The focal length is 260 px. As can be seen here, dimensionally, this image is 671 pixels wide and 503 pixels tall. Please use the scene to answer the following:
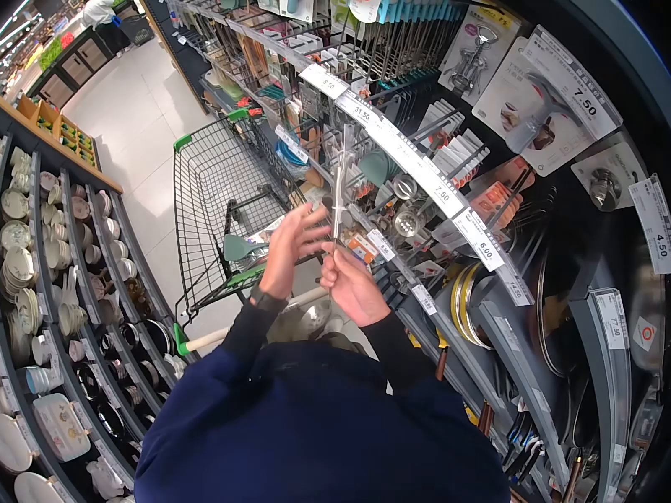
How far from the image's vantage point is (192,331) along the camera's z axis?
1.58 m

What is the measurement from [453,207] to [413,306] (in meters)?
0.75

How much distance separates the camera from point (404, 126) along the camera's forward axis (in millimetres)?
552

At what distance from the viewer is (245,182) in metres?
1.21

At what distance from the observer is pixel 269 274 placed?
1.218 feet

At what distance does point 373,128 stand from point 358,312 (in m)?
0.30

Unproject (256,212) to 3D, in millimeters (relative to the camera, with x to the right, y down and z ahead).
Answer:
(-379, -189, 1201)

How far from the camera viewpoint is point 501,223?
0.41m

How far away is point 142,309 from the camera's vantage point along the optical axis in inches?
54.77

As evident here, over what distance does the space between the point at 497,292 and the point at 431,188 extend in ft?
0.92

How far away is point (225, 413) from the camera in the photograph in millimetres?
248

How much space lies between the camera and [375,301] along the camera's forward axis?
377 millimetres

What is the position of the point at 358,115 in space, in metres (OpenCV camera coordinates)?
(0.043, -0.235, 0.402)

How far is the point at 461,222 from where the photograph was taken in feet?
1.20

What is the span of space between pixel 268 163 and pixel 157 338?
48.16 inches

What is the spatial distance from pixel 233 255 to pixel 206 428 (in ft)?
3.12

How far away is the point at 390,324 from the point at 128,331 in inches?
54.95

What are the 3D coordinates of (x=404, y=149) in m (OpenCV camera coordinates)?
(0.110, -0.161, 0.377)
